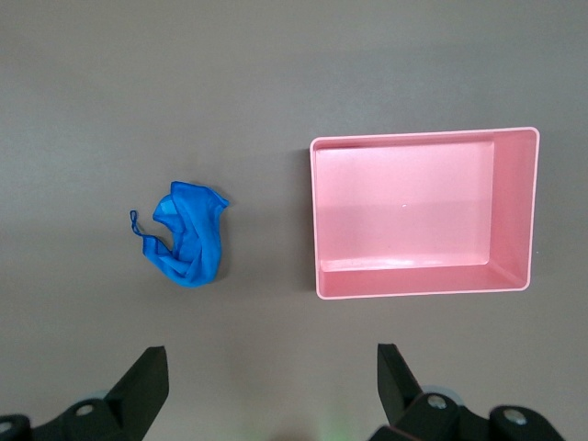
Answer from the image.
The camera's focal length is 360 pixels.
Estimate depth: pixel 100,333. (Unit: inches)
~26.4 inches
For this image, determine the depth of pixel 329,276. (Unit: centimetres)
~61.8 centimetres
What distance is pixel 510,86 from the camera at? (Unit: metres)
~0.574 metres
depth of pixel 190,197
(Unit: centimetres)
~59.7 centimetres
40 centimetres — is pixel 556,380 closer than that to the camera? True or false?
false
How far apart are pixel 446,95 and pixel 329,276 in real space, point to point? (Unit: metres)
~0.357 metres
